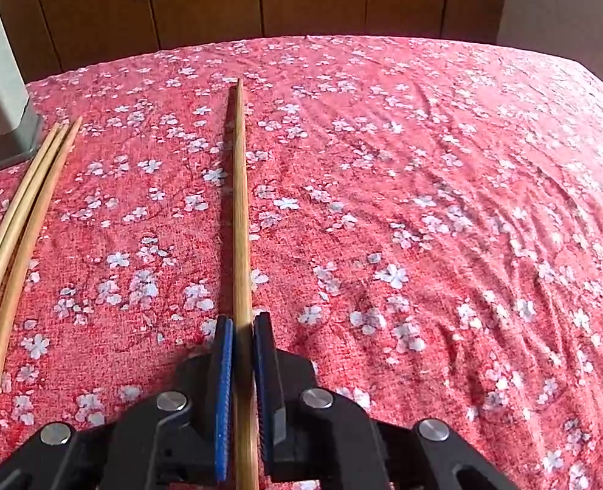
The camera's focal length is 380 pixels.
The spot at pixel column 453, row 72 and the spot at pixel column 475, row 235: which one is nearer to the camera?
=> It's the spot at pixel column 475, row 235.
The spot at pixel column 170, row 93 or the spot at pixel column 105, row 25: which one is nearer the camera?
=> The spot at pixel column 170, row 93.
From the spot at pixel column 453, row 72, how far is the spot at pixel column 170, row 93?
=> It comes to 23.7 cm.
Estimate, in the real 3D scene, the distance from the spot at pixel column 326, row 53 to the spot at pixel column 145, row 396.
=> Looks like 28.5 cm.
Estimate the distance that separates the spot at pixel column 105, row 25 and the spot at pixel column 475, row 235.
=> I'd say 134.6 cm.
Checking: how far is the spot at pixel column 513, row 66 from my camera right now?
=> About 32.2 cm.
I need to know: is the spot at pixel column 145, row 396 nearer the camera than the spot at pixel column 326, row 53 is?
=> Yes
